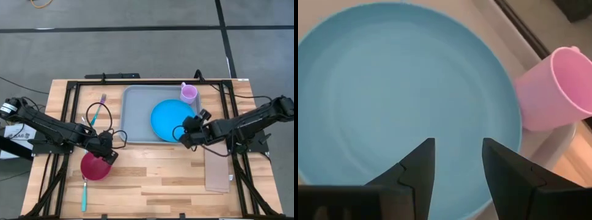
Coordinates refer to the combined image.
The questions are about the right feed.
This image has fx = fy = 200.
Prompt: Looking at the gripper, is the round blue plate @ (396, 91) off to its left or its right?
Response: left

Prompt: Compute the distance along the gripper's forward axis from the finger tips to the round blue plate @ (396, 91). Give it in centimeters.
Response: approx. 13.2 cm

